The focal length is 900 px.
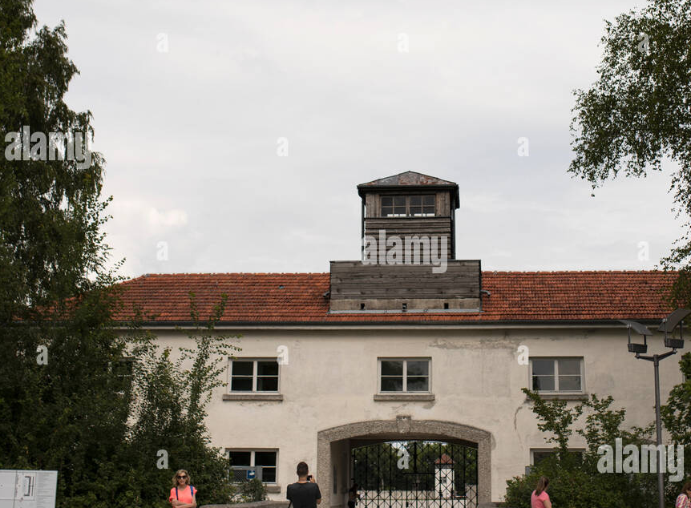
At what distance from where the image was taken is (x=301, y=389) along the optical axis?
1018 inches

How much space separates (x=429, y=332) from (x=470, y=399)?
7.49 feet

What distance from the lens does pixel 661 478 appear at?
14.4m

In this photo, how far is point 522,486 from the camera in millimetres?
18682

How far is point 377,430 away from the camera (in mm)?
25164

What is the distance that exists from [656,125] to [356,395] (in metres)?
11.4

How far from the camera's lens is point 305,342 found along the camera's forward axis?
26284 millimetres

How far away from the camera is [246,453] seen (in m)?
25.9

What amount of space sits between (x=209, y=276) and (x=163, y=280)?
60.1 inches

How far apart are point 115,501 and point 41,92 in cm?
1337

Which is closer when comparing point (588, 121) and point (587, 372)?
point (588, 121)

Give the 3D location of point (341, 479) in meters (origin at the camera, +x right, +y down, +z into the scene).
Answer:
(-0.13, 6.88, 27.35)

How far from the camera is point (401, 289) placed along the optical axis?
2705 cm

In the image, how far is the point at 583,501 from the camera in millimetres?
17626

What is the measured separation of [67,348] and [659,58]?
13843 millimetres

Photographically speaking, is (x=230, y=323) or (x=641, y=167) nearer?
(x=641, y=167)

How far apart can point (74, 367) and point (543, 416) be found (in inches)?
393

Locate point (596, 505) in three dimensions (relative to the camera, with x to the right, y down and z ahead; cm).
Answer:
(500, 504, 1759)

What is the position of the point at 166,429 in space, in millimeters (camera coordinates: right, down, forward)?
(-3777, 3725, 19233)

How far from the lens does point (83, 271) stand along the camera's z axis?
19.8 meters

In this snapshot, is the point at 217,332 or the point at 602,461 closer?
the point at 602,461
